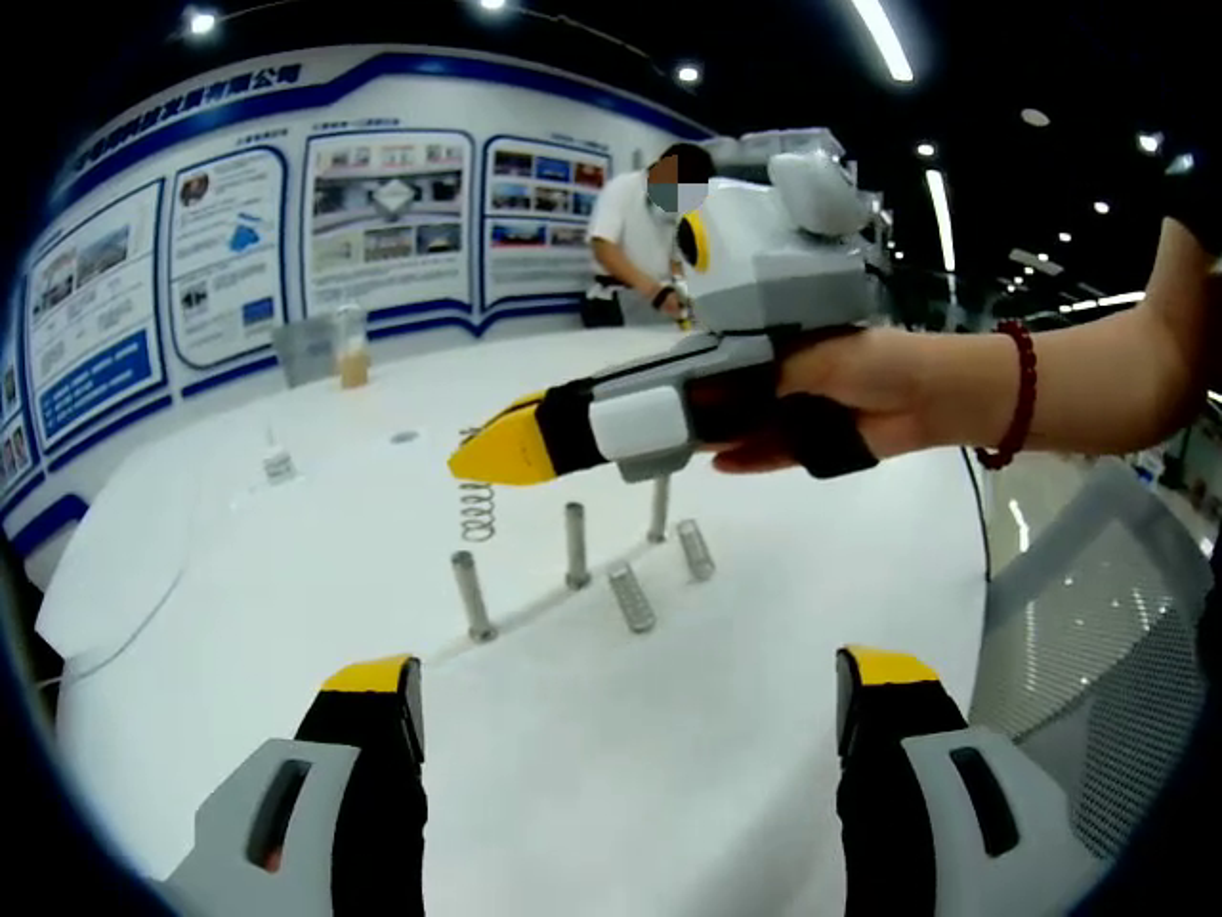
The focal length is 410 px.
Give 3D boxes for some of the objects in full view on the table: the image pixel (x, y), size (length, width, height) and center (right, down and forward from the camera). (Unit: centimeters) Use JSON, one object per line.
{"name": "metal rod", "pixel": [482, 629], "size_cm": [1.4, 0.7, 5.7], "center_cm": [-7.3, 7.6, 19.8]}

